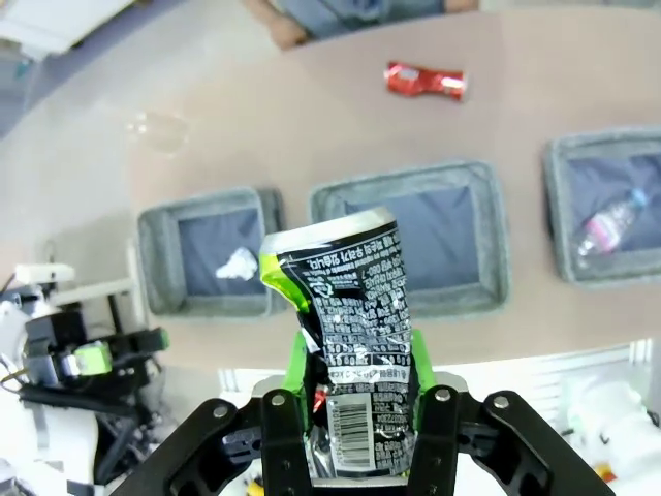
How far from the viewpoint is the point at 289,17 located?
2.090ft

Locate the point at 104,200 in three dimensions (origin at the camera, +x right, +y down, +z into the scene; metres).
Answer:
(-1.347, -0.337, 2.000)

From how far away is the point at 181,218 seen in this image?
2.427 feet

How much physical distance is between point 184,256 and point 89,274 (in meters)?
1.847

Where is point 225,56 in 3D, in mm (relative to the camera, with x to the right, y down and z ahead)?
(-507, -989, 1648)

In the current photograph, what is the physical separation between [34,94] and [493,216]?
3.468 meters

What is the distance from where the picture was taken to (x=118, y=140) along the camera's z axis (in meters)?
1.926

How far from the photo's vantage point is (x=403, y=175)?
57.9 cm

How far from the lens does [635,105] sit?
454 mm

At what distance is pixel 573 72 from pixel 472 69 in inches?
7.16

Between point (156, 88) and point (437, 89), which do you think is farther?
point (156, 88)

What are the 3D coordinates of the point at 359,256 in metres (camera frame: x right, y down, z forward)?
(0.009, 0.000, 0.112)

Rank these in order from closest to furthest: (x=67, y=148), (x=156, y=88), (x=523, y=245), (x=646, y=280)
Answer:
(x=646, y=280) → (x=523, y=245) → (x=156, y=88) → (x=67, y=148)

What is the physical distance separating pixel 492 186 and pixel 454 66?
22.3cm

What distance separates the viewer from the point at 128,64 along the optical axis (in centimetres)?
187.3

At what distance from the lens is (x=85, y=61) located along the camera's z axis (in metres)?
2.019

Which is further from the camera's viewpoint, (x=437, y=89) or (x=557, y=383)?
(x=557, y=383)

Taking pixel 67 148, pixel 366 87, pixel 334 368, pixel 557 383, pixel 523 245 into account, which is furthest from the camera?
pixel 67 148

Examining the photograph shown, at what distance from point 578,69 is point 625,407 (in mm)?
614

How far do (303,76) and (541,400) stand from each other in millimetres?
812

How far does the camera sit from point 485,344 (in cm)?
58.5

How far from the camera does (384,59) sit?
0.589 m

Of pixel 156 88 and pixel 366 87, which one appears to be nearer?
pixel 366 87
